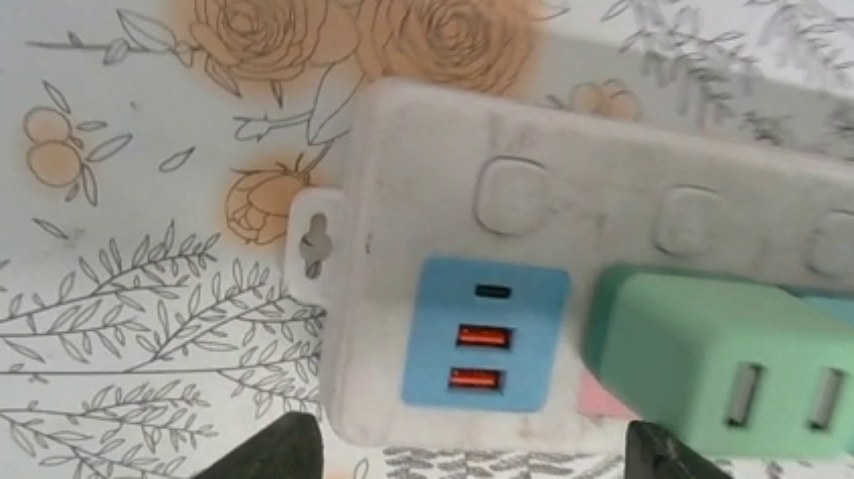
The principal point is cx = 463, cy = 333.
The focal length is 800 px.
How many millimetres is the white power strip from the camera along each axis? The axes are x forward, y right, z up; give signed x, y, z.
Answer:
(161, -2, 32)
